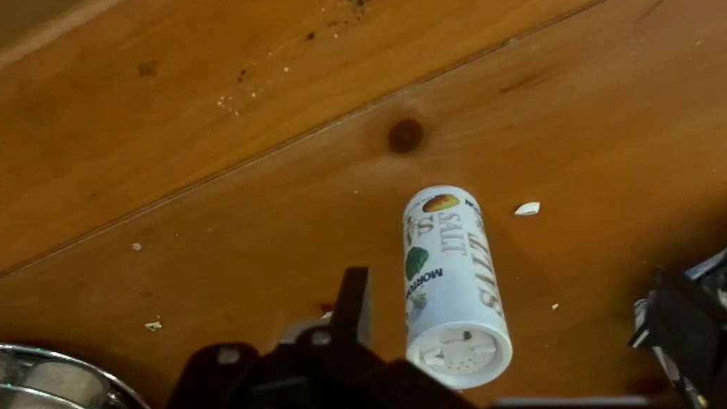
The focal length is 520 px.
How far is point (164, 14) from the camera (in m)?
0.21
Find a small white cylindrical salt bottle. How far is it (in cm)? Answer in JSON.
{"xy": [454, 270], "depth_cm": 21.5}
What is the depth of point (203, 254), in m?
0.28
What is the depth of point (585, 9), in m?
0.21
